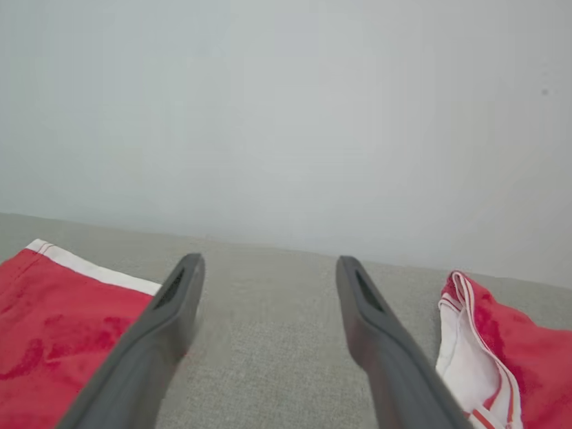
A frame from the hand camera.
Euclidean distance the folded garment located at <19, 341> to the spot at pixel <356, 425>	24 centimeters
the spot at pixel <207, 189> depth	70 centimeters
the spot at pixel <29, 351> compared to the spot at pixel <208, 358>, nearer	The spot at pixel <29, 351>
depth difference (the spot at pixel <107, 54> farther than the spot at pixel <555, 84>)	12 centimeters
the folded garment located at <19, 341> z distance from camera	22 centimeters
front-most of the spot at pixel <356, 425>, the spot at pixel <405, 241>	The spot at pixel <356, 425>
